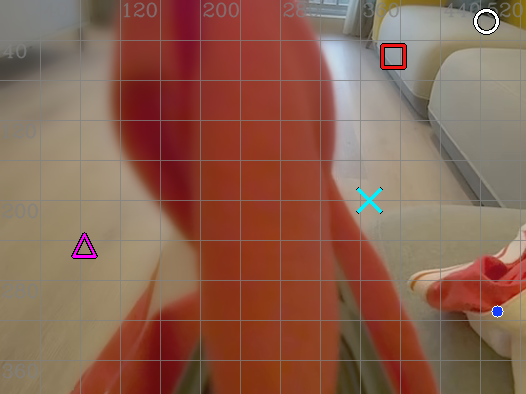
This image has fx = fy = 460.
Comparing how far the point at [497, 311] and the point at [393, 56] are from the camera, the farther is the point at [393, 56].
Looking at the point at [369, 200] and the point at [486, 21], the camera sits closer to the point at [369, 200].
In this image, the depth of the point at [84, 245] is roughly 108.5 centimetres.
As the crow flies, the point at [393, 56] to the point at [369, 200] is 129.9 centimetres.
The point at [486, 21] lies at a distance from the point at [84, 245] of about 196.3 centimetres.
